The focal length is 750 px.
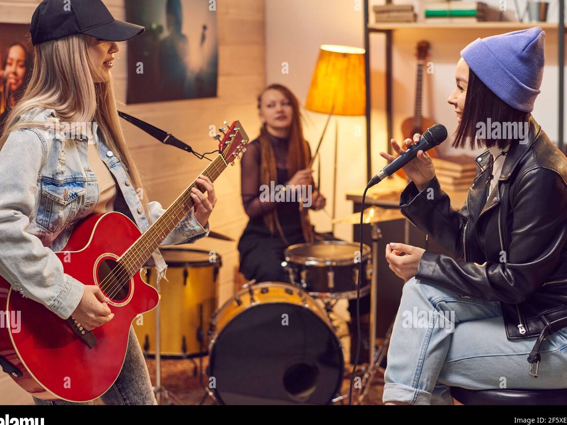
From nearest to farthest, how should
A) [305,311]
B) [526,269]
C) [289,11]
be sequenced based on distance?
[526,269] → [305,311] → [289,11]

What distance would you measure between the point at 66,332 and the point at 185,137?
213 cm

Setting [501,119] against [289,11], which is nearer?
[501,119]

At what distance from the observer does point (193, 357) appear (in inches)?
140

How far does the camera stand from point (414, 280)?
6.50ft

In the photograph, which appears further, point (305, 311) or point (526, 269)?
point (305, 311)

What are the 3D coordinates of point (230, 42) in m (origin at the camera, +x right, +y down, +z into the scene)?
(-0.30, -0.96, 4.28)

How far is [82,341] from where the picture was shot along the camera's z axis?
2009 mm

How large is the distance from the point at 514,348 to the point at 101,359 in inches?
42.9

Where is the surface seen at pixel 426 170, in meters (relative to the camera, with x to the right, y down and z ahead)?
(0.40, -0.12, 2.11)

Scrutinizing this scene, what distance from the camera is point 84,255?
203 centimetres

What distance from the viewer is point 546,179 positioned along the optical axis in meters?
1.83

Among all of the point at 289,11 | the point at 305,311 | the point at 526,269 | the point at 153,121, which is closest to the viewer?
the point at 526,269

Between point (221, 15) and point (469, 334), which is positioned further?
point (221, 15)

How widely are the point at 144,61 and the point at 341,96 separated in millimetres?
1033

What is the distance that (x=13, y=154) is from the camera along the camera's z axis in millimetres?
1822

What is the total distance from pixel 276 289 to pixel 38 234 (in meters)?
1.43

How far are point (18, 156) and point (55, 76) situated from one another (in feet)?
0.89

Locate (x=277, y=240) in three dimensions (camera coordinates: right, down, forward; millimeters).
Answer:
(-32, 141, 3800)

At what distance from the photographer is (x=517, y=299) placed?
187 centimetres

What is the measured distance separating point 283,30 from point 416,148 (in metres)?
2.73

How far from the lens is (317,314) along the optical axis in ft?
10.2

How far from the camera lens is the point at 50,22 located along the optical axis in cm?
194
